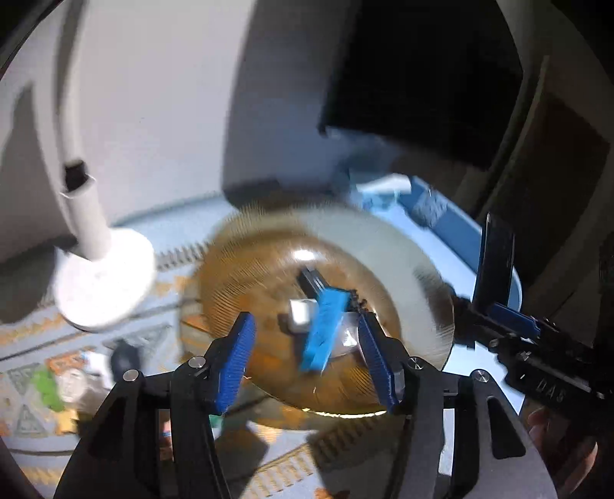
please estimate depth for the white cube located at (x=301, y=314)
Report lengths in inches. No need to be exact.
9 inches
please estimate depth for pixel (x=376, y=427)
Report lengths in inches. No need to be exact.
7 inches
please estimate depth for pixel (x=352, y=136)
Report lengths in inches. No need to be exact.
11 inches
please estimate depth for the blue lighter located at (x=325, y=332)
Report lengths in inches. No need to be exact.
8 inches
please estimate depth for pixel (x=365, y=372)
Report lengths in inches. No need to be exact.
9 inches
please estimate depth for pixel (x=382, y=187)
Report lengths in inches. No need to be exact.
17 inches
